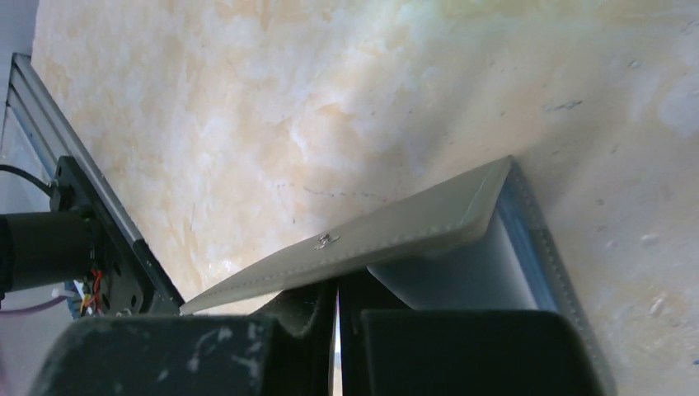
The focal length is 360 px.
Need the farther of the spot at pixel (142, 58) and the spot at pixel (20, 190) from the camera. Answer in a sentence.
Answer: The spot at pixel (20, 190) is farther.
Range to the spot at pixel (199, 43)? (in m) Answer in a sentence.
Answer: It's about 0.233 m away.
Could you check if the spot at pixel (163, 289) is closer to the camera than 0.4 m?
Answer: yes
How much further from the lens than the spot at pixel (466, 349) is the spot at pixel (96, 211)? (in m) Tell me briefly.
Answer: About 0.283 m.
